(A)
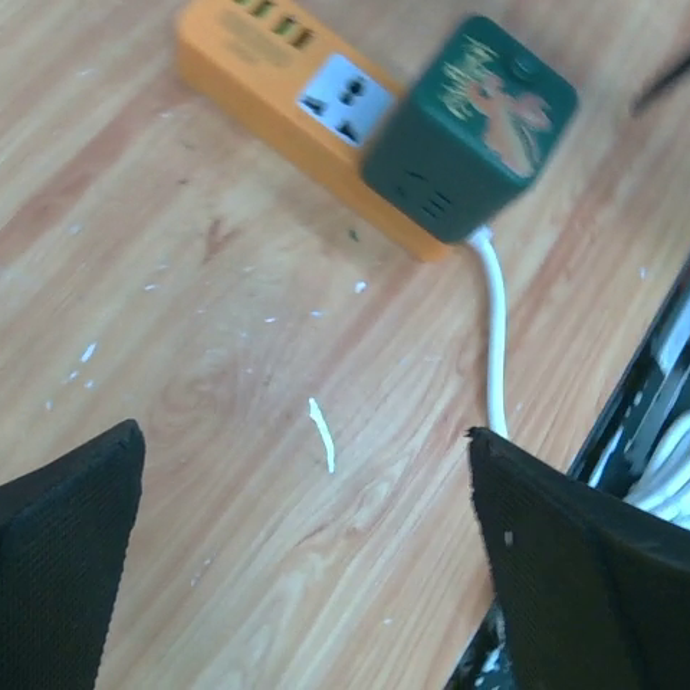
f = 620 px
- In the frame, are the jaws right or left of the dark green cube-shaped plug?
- Left.
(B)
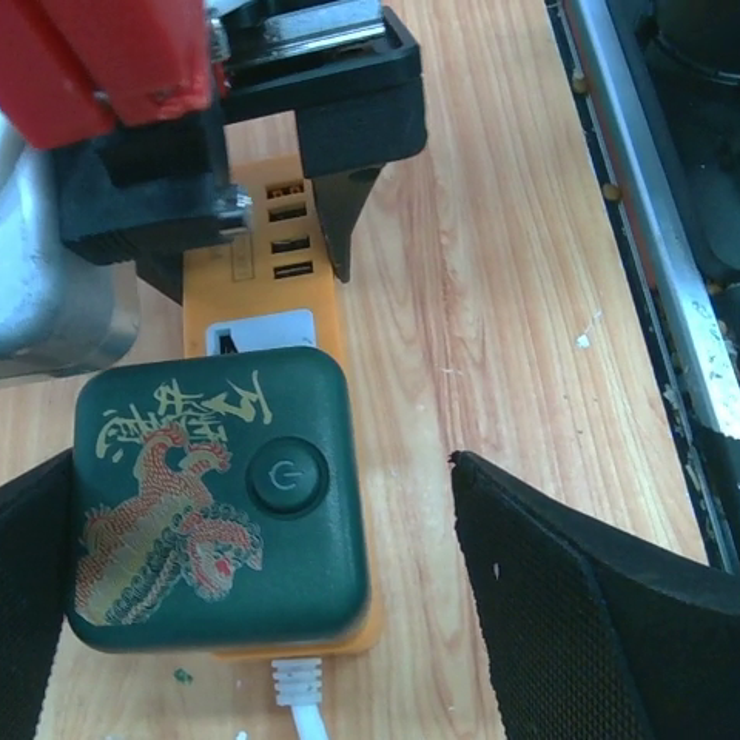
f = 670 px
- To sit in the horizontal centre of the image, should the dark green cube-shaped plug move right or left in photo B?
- Right.
